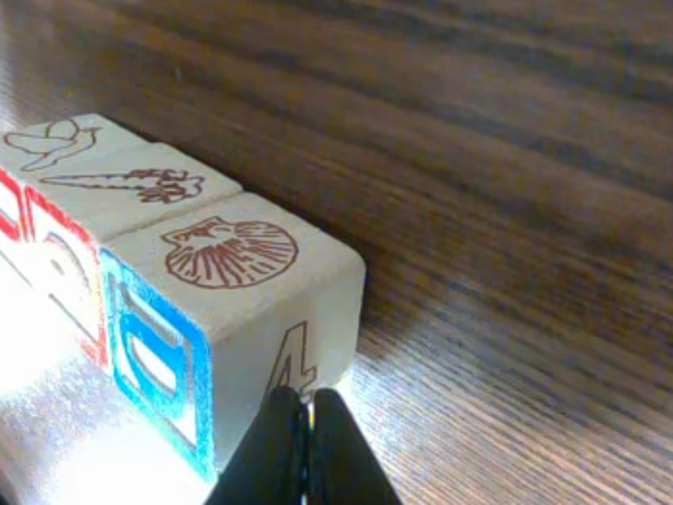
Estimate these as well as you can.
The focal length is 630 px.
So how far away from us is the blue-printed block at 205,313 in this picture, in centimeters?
It's 8.5 centimeters away.

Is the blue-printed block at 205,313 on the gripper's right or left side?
The blue-printed block at 205,313? left.

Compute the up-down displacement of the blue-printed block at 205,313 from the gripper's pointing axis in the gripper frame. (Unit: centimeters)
It's 2.0 centimeters up.

